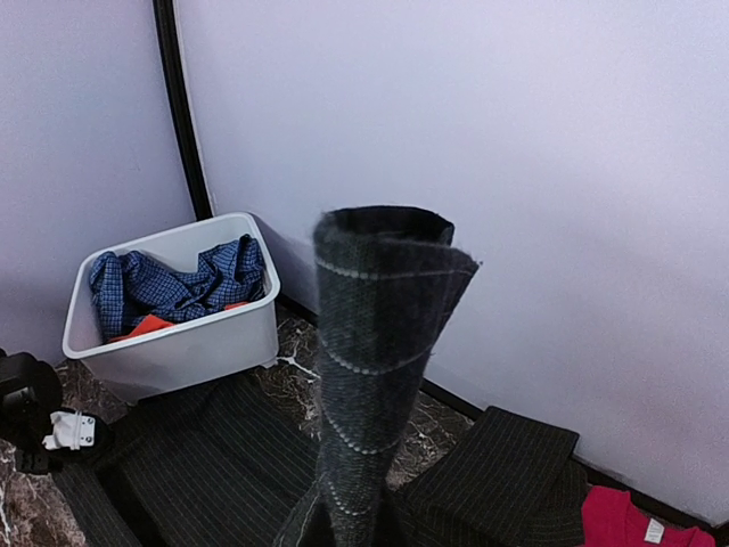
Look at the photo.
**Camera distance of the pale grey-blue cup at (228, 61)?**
I don't see the pale grey-blue cup anywhere in the frame.

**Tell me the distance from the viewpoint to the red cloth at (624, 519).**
36.0 centimetres.

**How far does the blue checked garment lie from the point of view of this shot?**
66.9 centimetres.

